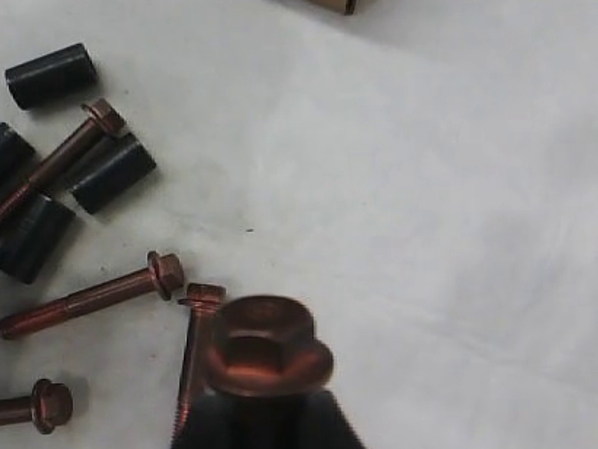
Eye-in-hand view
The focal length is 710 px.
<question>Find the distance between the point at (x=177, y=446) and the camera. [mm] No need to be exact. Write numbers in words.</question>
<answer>ninety-six millimetres</answer>
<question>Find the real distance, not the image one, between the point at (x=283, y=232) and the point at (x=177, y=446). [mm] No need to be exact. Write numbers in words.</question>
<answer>one hundred ninety millimetres</answer>
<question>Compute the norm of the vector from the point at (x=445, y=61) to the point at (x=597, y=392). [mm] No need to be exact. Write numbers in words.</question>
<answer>one hundred forty-one millimetres</answer>
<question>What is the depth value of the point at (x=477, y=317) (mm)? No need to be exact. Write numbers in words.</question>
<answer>two hundred seventy-six millimetres</answer>
